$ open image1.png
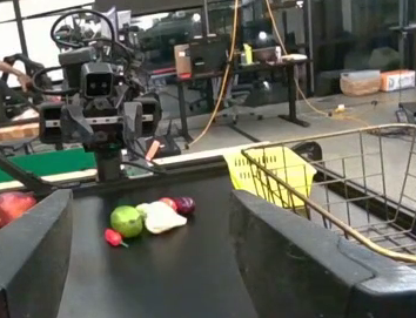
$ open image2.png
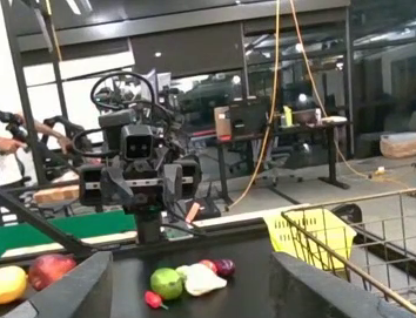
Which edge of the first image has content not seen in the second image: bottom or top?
bottom

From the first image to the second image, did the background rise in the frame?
no

